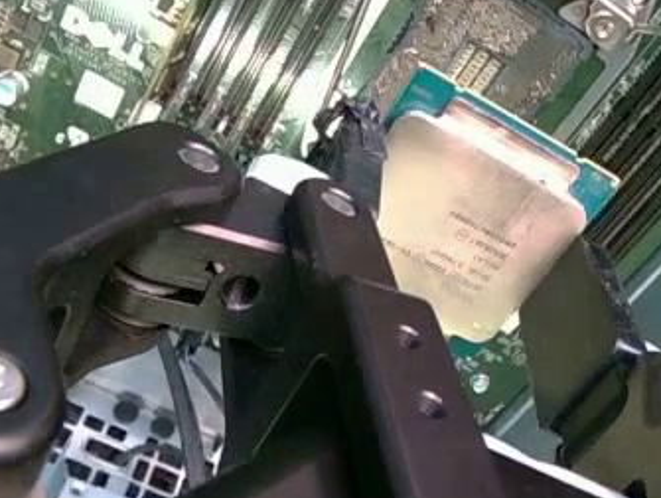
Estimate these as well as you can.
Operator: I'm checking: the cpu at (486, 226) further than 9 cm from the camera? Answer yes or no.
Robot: yes
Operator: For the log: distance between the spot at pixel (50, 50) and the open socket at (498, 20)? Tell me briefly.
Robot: Approximately 14 cm.
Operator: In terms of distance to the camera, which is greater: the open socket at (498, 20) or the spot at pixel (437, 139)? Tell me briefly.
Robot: My answer is the open socket at (498, 20).
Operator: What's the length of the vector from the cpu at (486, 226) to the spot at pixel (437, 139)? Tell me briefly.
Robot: It comes to 2 cm.
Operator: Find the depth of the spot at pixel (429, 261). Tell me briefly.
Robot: It's roughly 16 cm from the lens.
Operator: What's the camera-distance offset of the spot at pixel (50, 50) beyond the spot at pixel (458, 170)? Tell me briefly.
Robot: Estimated 11 cm.
